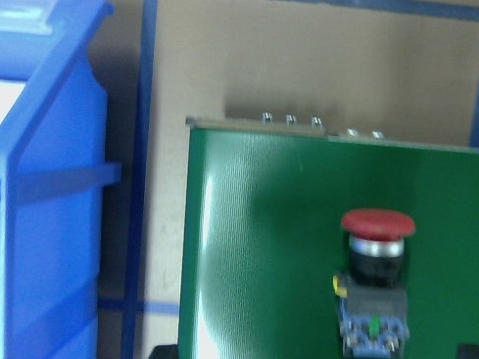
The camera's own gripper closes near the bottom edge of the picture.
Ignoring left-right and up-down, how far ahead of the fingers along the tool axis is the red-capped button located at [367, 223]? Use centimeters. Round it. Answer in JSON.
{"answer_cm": 10}
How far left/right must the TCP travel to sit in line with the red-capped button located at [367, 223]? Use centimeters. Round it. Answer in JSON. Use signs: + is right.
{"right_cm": 3}
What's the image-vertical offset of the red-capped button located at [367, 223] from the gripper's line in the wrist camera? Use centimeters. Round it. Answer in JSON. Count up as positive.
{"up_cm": 3}
